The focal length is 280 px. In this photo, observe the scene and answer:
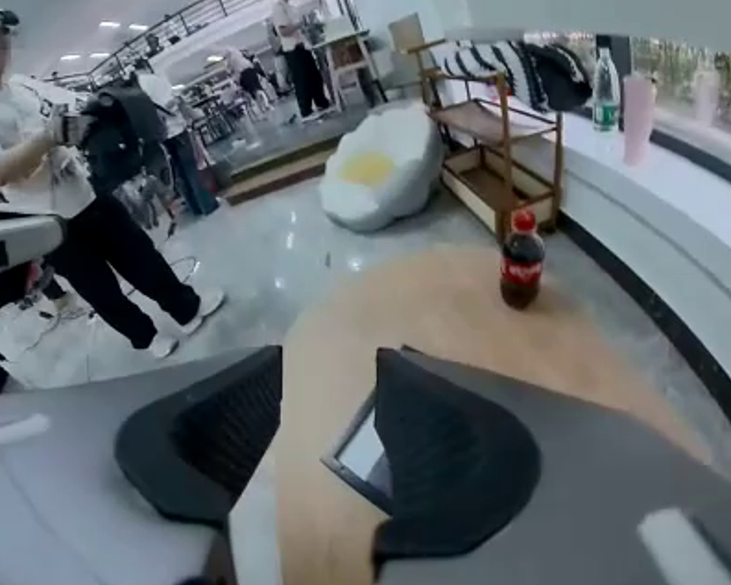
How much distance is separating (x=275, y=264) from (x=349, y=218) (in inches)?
19.80

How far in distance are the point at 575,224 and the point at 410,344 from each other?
0.99 m

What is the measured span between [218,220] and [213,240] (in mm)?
343

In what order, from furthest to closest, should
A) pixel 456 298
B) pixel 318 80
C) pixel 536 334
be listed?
pixel 318 80 → pixel 456 298 → pixel 536 334

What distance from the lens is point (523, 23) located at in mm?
803

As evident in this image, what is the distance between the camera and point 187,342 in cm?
127.6

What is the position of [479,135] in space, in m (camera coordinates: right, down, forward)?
(0.438, -0.556, 0.894)

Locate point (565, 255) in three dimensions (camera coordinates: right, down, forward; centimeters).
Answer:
(80.8, -11.0, 101.5)

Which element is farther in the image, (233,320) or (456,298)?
(233,320)

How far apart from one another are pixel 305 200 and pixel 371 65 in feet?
5.26

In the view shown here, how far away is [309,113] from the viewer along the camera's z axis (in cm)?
269.6

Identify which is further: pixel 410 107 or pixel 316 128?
pixel 316 128

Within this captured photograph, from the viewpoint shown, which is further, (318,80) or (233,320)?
(318,80)

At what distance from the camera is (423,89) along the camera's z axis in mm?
1380

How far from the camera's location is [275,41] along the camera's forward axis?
202.0 centimetres

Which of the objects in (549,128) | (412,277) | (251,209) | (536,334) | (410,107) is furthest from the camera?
(251,209)

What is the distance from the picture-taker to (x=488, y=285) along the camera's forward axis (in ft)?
1.59

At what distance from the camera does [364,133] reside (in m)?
1.68

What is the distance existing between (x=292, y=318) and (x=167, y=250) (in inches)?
64.71

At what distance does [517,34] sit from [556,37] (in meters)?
0.40

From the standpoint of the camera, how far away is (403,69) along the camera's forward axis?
1.58 m

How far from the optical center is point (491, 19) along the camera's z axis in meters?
0.95

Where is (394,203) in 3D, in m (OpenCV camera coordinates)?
(0.144, -0.421, 1.299)
